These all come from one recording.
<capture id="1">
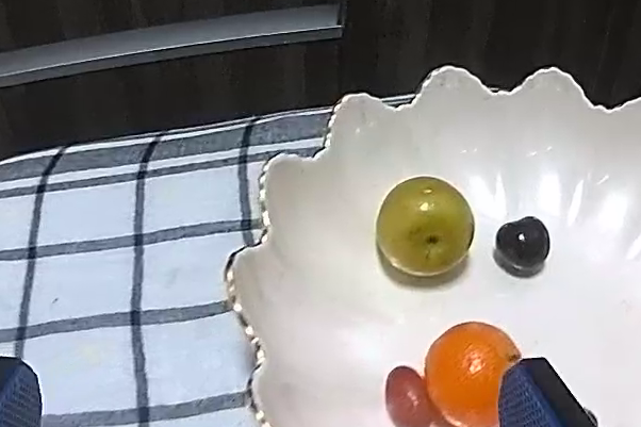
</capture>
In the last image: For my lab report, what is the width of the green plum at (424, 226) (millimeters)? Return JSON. {"estimate_mm": 48}
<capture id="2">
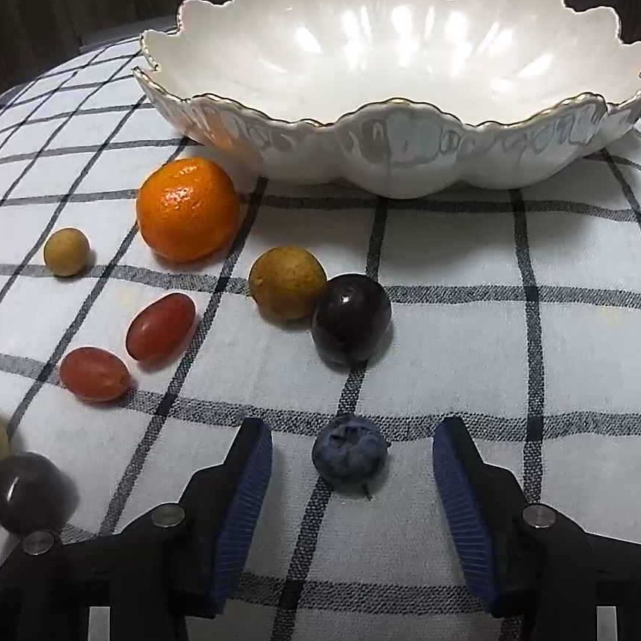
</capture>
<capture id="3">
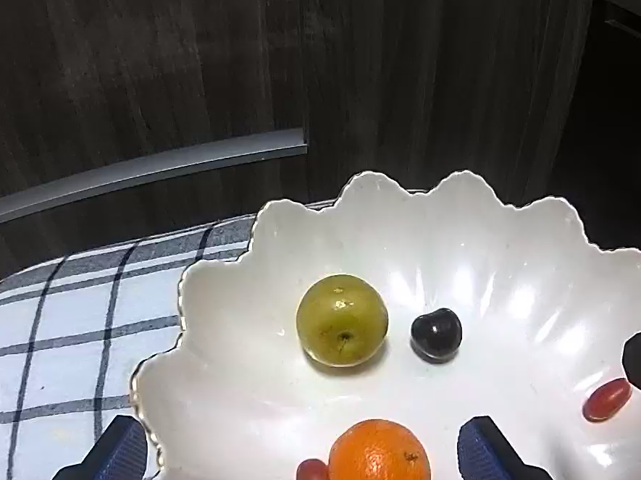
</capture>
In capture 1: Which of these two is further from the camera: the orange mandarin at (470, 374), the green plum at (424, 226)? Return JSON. {"estimate": "green plum"}
